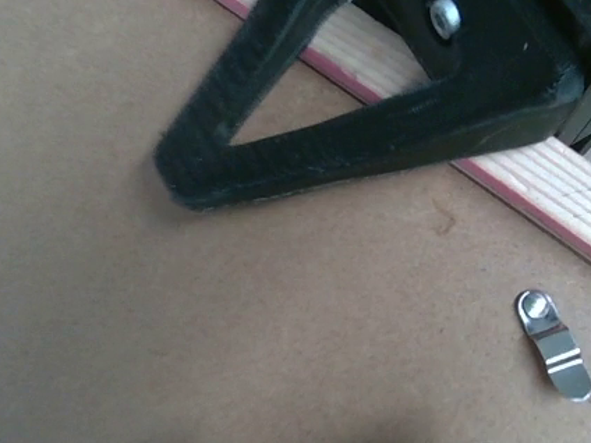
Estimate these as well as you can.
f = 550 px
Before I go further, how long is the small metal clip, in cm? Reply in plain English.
2.4 cm.

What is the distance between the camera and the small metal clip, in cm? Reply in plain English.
It's about 11.2 cm away.

